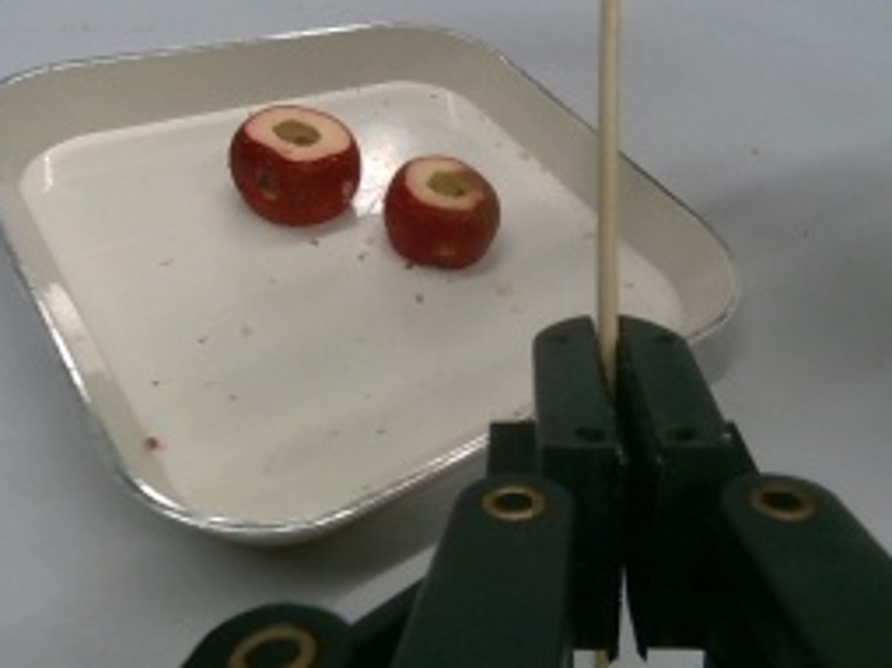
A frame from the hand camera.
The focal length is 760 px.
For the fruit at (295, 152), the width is 1.2 inches.
